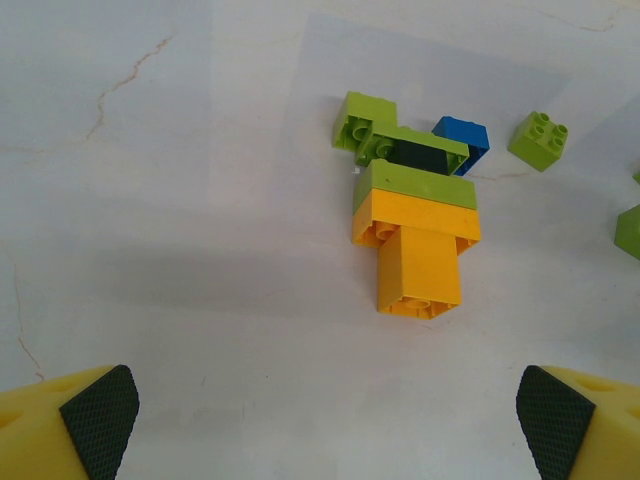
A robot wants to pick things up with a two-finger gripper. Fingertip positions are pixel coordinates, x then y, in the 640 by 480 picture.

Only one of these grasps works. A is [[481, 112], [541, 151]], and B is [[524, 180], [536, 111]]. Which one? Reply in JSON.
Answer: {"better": "B", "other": "finger_hits_object"}

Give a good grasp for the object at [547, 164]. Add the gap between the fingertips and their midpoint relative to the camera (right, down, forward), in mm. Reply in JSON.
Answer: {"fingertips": [[503, 125], [563, 164]], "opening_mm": 54, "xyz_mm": [162, -72, 297]}

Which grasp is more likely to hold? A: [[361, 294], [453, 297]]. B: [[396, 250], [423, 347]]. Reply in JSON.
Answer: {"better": "A", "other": "finger_hits_object"}

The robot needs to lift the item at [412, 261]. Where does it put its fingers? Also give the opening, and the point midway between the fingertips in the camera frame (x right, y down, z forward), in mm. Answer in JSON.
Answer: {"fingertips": [[336, 241], [473, 268]], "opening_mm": 84, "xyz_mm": [49, 9, 222]}

